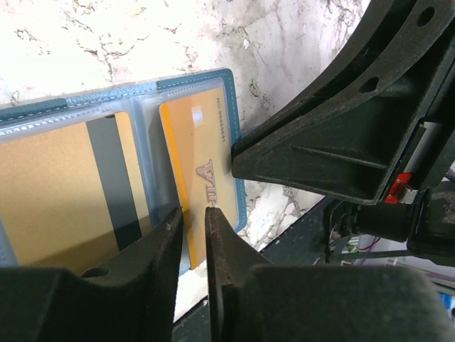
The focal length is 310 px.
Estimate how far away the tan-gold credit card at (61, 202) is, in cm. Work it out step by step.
Actual size ≈ 5.3 cm
Endpoints: (0, 218), (142, 182)
Size in the image = √((142 − 0)² + (218 − 182)²) = 146 px
Distance = focal length × actual size / size in the image = 310 × 5.3 / 146 = 11.3 cm
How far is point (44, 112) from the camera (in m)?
0.106
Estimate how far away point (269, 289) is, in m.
0.032
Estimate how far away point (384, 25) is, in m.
0.154
